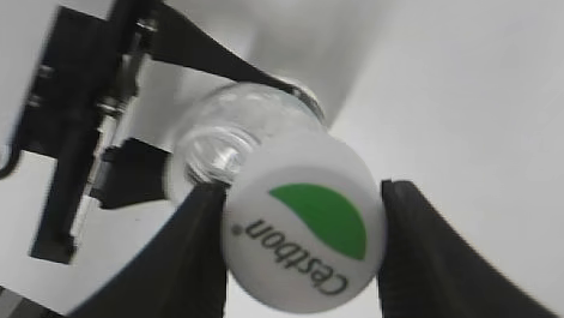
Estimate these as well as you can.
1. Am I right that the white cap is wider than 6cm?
No.
